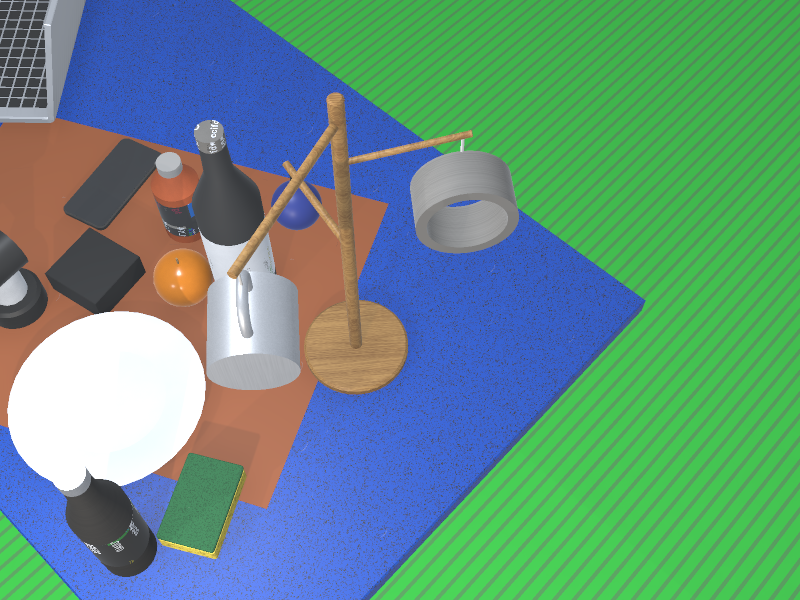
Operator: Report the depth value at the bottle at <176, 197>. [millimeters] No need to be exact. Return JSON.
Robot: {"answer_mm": 1218}
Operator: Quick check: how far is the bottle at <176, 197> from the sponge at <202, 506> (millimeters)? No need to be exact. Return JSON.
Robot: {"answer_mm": 378}
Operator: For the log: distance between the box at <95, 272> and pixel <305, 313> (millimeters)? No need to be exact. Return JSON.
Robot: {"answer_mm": 263}
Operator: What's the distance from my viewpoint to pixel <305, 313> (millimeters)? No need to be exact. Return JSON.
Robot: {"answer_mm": 1245}
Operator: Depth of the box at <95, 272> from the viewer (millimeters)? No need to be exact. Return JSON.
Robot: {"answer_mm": 1230}
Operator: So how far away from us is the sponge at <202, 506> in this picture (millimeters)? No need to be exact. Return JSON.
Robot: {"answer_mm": 1087}
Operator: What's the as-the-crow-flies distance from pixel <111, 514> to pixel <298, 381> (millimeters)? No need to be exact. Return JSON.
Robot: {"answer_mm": 307}
